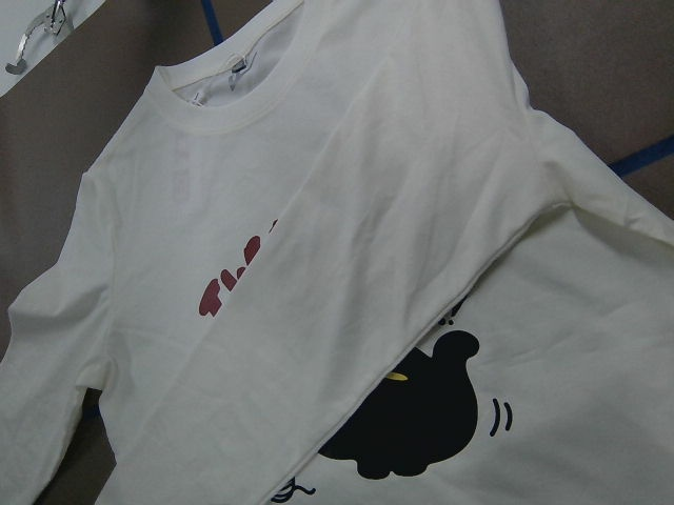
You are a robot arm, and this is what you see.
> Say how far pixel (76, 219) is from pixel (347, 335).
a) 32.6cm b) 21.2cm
a
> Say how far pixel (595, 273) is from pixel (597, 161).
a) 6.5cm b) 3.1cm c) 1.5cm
a
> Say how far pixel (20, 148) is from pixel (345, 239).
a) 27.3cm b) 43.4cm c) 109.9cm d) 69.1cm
b
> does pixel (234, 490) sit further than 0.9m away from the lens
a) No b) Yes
a
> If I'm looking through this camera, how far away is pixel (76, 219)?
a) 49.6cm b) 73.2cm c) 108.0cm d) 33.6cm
a
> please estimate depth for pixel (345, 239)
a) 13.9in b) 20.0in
a
